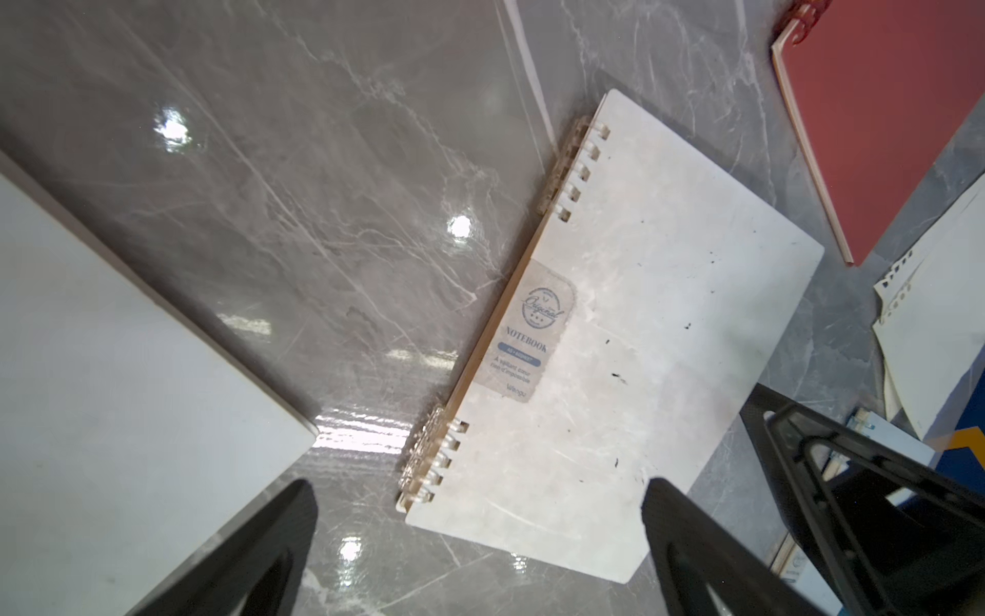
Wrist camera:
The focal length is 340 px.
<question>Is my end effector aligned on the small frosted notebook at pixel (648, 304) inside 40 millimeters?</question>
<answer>no</answer>
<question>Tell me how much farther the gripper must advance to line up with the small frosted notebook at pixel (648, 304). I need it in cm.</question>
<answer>9.7 centimeters forward.</answer>
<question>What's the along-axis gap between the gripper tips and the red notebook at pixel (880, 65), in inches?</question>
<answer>8.0 inches along the approach axis.</answer>
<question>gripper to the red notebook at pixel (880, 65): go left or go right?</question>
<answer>Right!</answer>
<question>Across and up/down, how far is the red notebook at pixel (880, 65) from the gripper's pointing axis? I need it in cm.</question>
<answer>Shift 26.0 centimeters right and 11.6 centimeters up.</answer>
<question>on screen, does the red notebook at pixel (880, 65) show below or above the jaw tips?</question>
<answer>In the 2D image, the red notebook at pixel (880, 65) is above the jaw tips.</answer>
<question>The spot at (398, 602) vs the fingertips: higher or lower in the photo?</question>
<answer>In the photo, the spot at (398, 602) appears lower than the fingertips.</answer>
